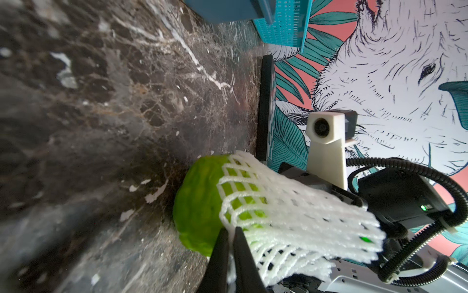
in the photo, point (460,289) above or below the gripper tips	Below.
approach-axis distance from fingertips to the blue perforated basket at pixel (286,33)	351 mm.
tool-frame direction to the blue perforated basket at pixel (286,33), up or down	Up.
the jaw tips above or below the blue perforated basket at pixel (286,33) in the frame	Below.
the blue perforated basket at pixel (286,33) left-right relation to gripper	Right.
